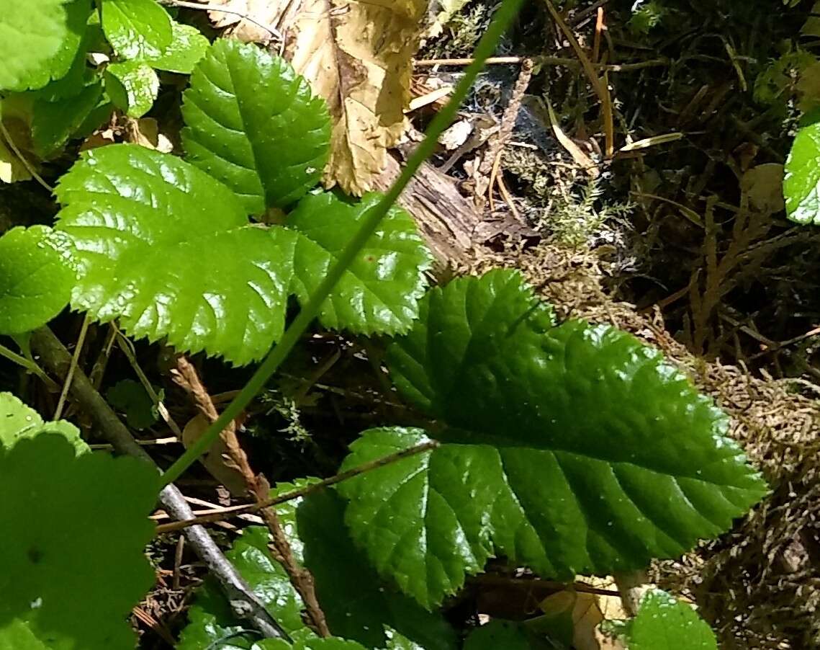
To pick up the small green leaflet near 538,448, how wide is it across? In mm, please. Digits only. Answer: 35
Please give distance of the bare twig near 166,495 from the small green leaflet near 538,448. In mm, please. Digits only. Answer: 48
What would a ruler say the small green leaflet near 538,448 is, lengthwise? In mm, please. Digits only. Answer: 51
